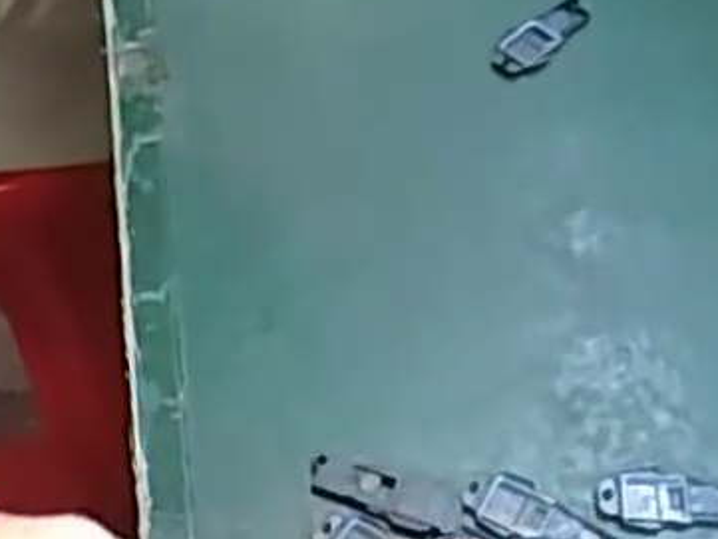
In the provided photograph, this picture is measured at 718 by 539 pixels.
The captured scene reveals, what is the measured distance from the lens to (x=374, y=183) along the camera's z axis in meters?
0.410

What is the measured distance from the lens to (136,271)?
1.272 ft

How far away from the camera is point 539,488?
35.1cm

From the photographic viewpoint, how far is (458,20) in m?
0.441

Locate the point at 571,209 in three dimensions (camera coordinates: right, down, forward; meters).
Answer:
(0.063, -0.018, 0.403)

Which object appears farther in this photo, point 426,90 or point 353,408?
point 426,90

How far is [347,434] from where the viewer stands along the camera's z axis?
35.7cm

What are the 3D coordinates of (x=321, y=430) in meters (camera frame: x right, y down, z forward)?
(-0.010, 0.043, 0.358)

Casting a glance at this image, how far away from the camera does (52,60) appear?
0.702 meters

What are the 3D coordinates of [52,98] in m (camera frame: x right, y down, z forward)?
(-0.163, -0.091, 0.722)

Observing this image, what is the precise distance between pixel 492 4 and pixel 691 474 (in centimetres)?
17.3

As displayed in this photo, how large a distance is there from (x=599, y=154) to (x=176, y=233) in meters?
0.131

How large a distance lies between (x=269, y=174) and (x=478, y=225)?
6.5 cm

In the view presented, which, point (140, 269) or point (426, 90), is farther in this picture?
point (426, 90)

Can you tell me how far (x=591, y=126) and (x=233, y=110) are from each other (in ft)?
0.367

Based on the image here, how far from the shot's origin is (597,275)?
0.391 m

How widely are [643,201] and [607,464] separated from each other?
9.1cm

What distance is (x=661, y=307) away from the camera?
1.264 feet

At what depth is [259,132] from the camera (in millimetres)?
423

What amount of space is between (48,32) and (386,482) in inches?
16.65
